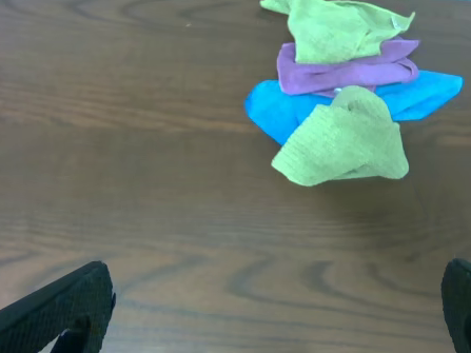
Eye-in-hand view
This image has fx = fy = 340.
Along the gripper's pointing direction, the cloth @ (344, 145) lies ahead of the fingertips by 30.9 cm.
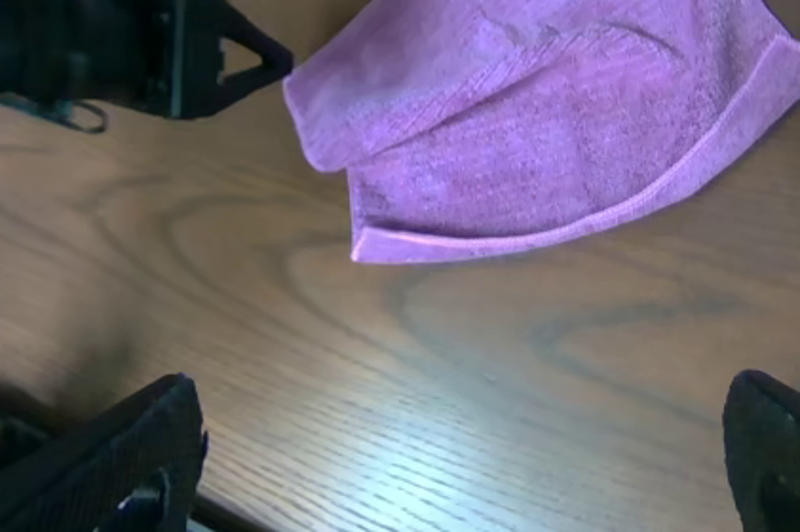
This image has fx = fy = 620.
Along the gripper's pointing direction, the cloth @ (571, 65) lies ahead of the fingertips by 31.1 cm.
